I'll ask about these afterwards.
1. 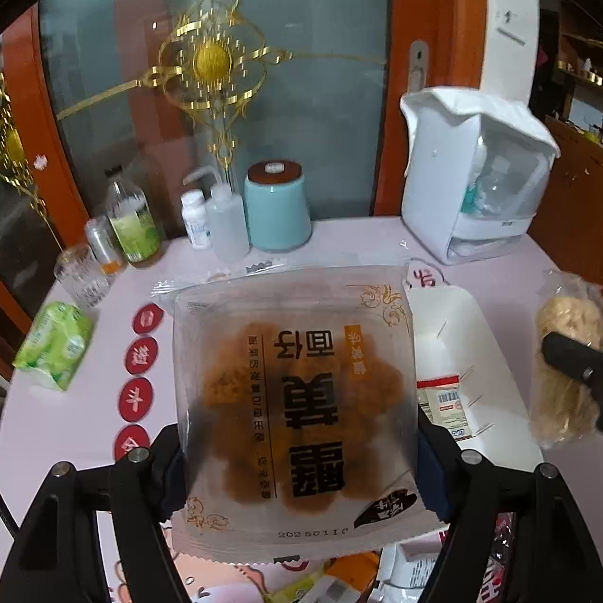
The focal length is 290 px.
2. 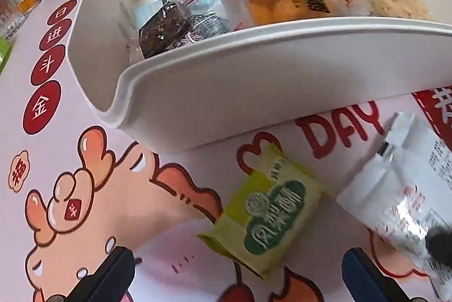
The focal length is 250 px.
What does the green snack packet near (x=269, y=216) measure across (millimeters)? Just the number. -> 39
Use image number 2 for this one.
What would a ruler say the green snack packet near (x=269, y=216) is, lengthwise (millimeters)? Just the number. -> 62
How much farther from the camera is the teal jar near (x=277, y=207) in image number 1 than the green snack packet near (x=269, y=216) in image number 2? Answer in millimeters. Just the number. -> 287
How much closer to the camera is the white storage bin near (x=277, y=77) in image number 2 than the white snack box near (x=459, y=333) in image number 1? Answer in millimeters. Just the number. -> 213
